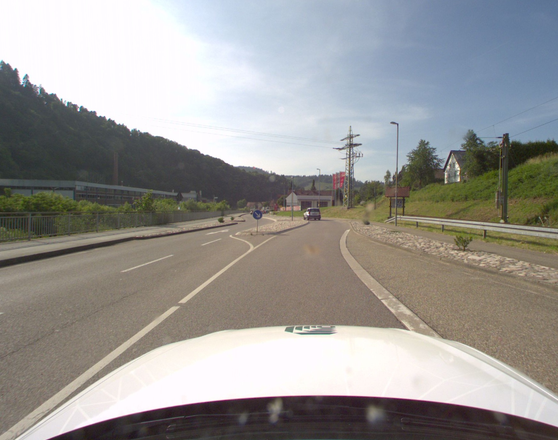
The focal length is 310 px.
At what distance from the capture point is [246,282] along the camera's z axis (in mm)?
6654

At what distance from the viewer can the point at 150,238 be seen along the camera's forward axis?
17.8 metres

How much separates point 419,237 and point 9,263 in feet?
48.5

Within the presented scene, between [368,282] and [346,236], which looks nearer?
[368,282]

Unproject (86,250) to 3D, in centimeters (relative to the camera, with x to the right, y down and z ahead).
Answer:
(-744, 117, 1291)

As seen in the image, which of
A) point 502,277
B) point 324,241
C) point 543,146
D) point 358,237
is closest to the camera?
point 502,277

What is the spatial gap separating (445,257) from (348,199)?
135 feet

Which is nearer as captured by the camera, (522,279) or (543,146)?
(522,279)

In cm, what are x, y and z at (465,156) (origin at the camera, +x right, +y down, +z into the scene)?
(3704, -1239, 5751)

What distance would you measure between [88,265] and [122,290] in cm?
408

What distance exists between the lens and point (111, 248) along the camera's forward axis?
13636 mm

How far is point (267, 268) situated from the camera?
317 inches

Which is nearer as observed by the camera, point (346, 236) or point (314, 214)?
point (346, 236)

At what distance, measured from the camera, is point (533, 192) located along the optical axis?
2907cm

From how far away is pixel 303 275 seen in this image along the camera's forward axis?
23.1ft

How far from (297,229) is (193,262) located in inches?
529

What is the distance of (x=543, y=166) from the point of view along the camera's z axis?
104 ft

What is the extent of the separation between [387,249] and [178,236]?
1277cm

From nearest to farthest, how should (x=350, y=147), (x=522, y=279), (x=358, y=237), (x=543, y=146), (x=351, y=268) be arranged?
1. (x=522, y=279)
2. (x=351, y=268)
3. (x=358, y=237)
4. (x=350, y=147)
5. (x=543, y=146)

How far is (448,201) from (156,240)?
1901 inches

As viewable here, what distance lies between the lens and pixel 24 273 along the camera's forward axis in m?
8.42

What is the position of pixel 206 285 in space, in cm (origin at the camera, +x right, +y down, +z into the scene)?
(-143, 129, 641)

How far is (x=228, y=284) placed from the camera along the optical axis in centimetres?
640
